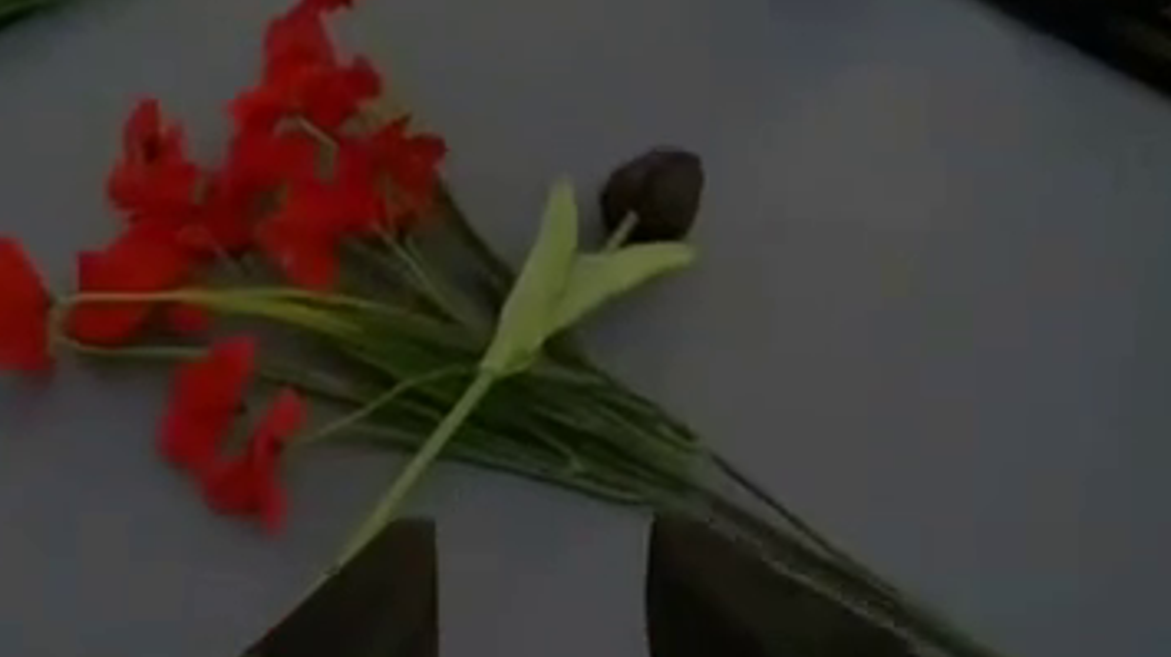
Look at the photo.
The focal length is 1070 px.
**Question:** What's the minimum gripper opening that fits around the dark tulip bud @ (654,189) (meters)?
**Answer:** That'd be about 0.036 m.

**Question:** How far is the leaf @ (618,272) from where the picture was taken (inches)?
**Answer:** Estimated at 13.8 in.

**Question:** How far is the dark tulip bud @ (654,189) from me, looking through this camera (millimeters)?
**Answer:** 376 mm.

